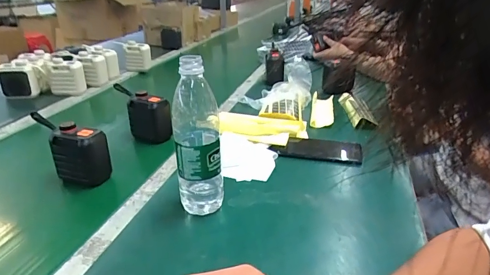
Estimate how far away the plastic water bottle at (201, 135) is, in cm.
51.0
